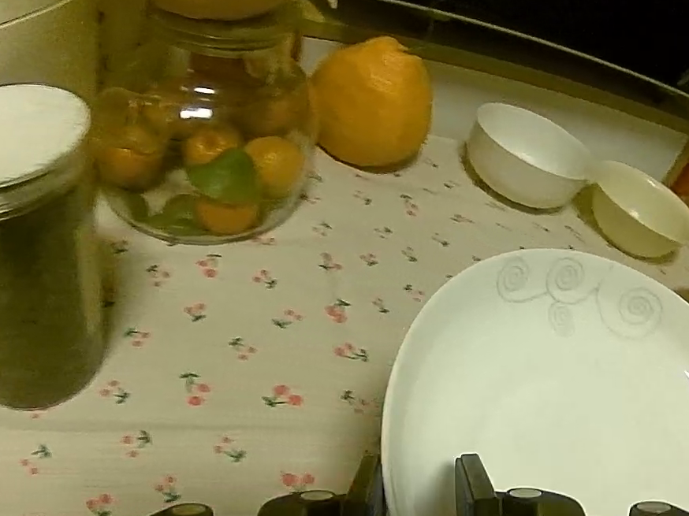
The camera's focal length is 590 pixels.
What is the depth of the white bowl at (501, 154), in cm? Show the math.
True size: about 9.9 cm
Opposite edges: (471, 133), (583, 184)
Size in the image = sqrt((583 - 471)^2 + (184 - 133)^2) = 123 px
Depth = focal length * true size / size in the image = 590 * 9.9 / 123 = 47.5 cm
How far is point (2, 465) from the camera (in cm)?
19.6
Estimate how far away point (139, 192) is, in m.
0.310
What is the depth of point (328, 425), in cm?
26.9
